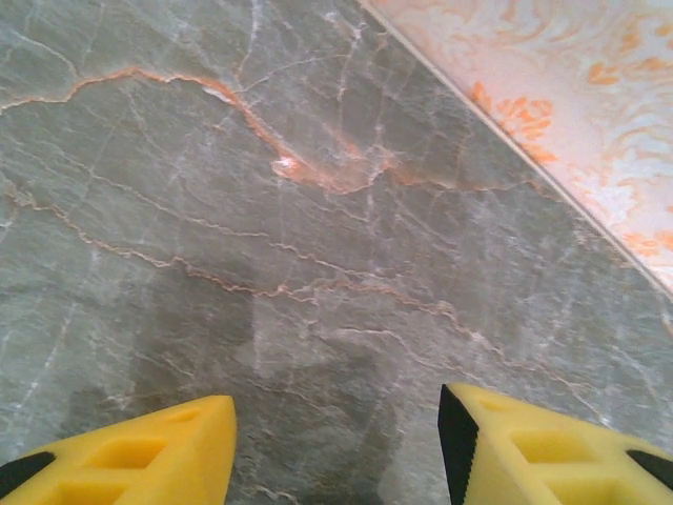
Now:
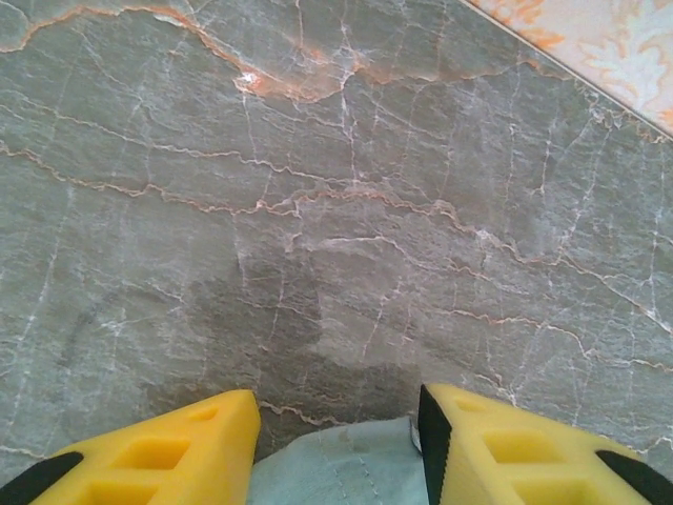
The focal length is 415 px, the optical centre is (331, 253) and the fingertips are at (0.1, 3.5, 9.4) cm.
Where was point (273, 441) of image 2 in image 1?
out of view
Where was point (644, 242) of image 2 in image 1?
[606, 355]
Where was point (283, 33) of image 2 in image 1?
[323, 123]
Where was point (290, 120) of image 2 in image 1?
[320, 209]
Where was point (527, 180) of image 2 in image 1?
[518, 290]
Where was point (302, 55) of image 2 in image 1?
[338, 147]
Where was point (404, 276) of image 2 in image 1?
[404, 370]
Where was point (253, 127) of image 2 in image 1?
[285, 212]
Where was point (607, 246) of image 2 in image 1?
[576, 357]
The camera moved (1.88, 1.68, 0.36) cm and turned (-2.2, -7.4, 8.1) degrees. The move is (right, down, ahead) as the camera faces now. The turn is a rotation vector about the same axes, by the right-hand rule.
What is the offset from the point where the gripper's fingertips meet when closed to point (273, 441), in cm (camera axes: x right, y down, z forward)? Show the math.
In image 1: out of view, so can't triangulate
Depth ≈ 9.3 cm
Right of the camera = (x - centre x) * depth / focal length = (273 - 331) * 9.3 / 415 = -1.3 cm
Down from the camera = (y - centre y) * depth / focal length = (441 - 253) * 9.3 / 415 = 4.2 cm
From the fingertips = (right, down, depth) - fingertips = (-1.3, 4.2, 9.3) - (0.1, 3.5, 9.4) = (-1.4, 0.7, -0.1) cm
Between the fingers? yes
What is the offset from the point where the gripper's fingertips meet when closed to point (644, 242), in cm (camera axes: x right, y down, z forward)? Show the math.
In image 1: (606, 355)
Lens distortion: small
Corrected for the turn = (606, 355) rotated by (2.2, 7.4, -8.1) degrees = (700, 301)
Shift in y = 301 - 242 = 59 px
Pixels from centre = 301 - 253 = 48 px
Depth = (focal length * move down - pixels from centre * move ahead) / shift = (415 * 1.68 - 48 * 0.36) / 59 = (697.2 - 17.28) / 59 = 679.92 / 59 = 11.5 cm
Right of the camera = (x - centre x) * depth / focal length = (644 - 331) * 11.5 / 415 = 8.7 cm
Down from the camera = (y - centre y) * depth / focal length = (242 - 253) * 11.5 / 415 = -0.3 cm
From the fingertips = (right, down, depth) - fingertips = (8.7, -0.3, 11.5) - (0.1, 3.5, 9.4) = (8.6, -3.8, 2.1) cm
Between the fingers? no
